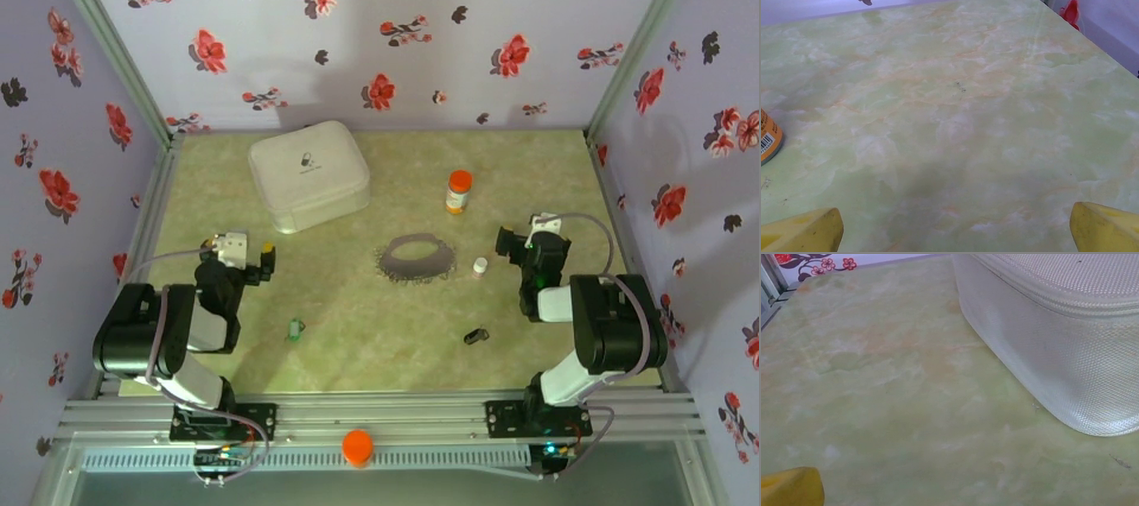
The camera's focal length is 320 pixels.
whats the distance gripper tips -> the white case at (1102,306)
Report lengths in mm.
87
